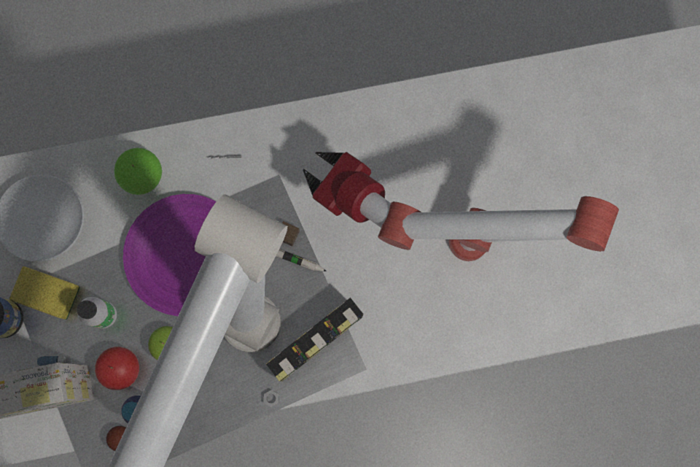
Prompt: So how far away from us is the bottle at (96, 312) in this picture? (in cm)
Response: Around 157 cm.

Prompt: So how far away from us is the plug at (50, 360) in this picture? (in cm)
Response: Around 165 cm.

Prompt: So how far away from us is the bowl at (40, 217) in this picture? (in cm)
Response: Around 170 cm.

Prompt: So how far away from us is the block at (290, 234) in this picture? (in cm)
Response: Around 167 cm.

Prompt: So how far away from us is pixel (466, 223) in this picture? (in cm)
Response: Around 136 cm.

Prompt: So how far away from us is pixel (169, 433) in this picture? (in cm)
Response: Around 111 cm.

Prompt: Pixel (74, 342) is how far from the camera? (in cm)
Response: Around 167 cm.

